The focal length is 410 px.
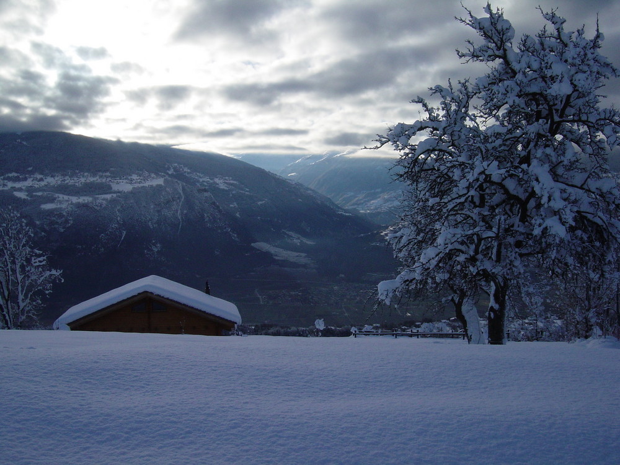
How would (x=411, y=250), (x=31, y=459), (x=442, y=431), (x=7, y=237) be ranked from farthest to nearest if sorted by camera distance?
(x=7, y=237)
(x=411, y=250)
(x=442, y=431)
(x=31, y=459)

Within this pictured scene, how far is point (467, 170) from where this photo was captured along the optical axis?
10.5 m

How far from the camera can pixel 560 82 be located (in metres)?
9.40

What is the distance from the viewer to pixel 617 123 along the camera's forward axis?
9742mm

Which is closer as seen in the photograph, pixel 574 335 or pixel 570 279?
pixel 570 279

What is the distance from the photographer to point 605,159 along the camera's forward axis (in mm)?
10297

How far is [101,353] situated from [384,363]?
354cm

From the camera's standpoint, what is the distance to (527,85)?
33.0 ft

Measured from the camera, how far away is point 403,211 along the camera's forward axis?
18.7 m

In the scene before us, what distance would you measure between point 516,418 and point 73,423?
355cm

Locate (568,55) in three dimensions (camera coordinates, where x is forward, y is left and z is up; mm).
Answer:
(9805, -6127, 4200)

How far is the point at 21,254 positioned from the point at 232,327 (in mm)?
17030

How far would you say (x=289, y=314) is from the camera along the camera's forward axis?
6050cm

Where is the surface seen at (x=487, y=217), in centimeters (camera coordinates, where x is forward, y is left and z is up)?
(1062, -457, 37)

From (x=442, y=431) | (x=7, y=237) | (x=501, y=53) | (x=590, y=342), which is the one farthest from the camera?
(x=7, y=237)

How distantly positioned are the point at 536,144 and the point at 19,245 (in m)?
30.8

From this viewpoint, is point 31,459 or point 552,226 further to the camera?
point 552,226

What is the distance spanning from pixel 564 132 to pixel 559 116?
63 cm

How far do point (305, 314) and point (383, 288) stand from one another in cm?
4970

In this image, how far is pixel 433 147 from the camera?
11055 millimetres

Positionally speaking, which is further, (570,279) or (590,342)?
(570,279)

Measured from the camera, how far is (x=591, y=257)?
34.1 feet

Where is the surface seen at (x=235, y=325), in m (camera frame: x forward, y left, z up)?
(20.95, 3.76, -4.70)
